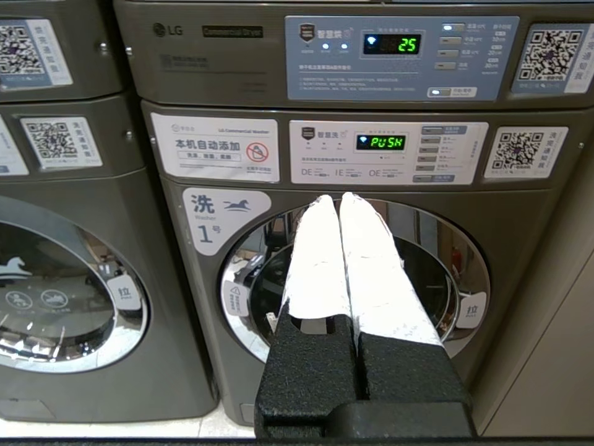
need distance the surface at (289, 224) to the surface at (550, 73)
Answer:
Just about 16.7 inches.
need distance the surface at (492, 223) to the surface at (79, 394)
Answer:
Just about 43.4 inches.
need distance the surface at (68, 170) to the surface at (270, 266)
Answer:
Just about 14.6 inches.
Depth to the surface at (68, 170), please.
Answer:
Close to 25.9 inches.
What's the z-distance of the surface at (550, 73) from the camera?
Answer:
Estimated at 19.9 inches.
